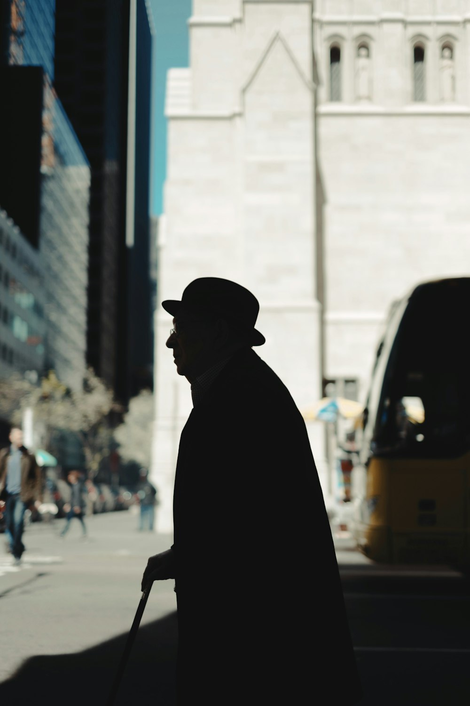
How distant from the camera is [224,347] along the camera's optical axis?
281 cm

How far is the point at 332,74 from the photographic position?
1211 inches

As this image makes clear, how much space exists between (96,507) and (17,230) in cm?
2567

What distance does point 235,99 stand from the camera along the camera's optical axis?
3005cm

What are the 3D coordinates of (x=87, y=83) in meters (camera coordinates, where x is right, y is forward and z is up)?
(-4.06, 26.27, 7.43)

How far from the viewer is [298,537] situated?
253 centimetres

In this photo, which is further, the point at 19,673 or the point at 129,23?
the point at 129,23

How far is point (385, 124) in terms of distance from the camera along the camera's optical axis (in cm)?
3006

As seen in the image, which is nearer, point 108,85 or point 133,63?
point 133,63

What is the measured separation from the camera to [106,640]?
7.25m

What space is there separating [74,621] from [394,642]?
272cm

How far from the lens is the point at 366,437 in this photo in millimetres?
10445

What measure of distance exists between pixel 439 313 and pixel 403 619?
311 cm

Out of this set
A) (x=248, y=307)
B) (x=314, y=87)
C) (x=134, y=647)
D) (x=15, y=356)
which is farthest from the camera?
(x=15, y=356)

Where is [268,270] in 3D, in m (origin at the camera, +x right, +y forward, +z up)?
(0.99, 28.06, 2.41)

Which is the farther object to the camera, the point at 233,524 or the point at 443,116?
the point at 443,116

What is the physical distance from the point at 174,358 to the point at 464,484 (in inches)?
270

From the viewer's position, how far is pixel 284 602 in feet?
8.13

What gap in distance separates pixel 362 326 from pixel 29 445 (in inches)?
603

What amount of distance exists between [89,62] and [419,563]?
59.7 ft

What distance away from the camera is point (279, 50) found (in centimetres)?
2877

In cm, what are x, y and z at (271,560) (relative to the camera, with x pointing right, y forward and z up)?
(10, 249, -54)

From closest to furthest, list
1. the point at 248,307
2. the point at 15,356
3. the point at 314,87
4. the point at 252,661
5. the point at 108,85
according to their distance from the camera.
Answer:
1. the point at 252,661
2. the point at 248,307
3. the point at 314,87
4. the point at 108,85
5. the point at 15,356
